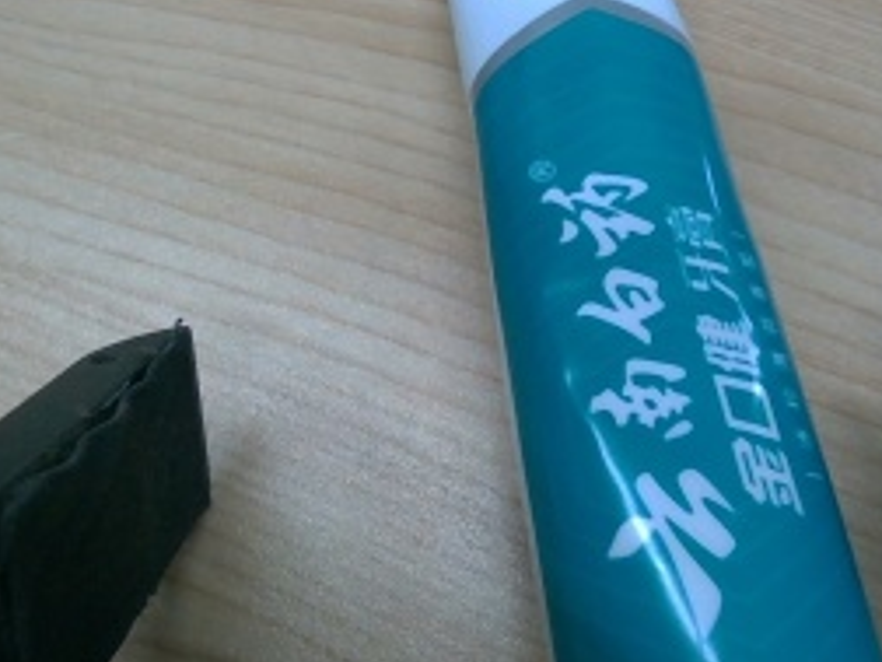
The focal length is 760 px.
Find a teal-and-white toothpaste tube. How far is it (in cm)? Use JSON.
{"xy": [621, 348], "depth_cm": 8.2}
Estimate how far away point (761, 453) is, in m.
0.076
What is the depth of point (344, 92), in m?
0.130
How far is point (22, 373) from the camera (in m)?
0.107
